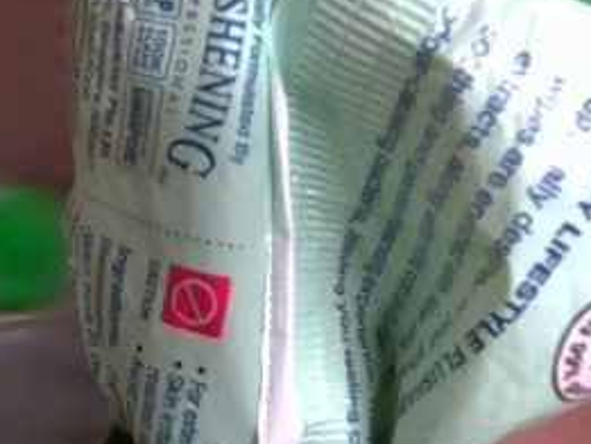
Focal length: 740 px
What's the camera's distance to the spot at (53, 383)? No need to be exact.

Depth: 17 in.

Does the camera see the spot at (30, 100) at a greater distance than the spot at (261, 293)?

yes

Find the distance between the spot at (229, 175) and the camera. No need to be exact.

3 in from the camera.

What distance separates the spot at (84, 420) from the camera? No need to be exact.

About 17 in.

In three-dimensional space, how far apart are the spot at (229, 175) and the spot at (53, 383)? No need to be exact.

Just about 16 in.

